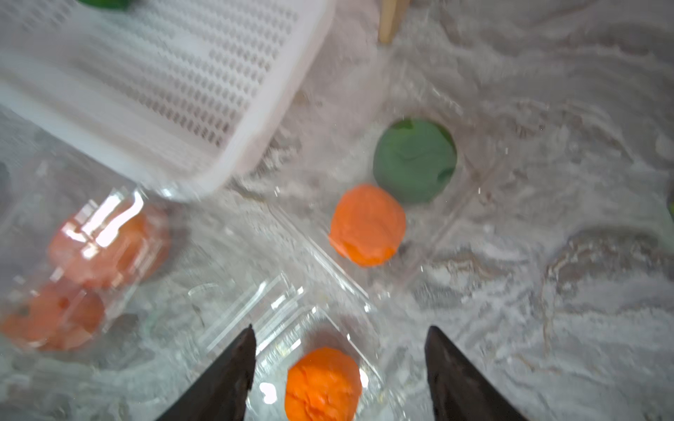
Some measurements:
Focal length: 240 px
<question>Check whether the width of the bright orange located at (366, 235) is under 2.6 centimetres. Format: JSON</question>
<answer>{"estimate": false}</answer>
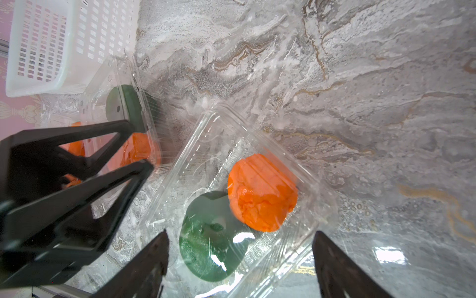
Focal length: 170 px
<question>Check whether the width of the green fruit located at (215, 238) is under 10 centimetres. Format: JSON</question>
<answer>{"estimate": true}</answer>
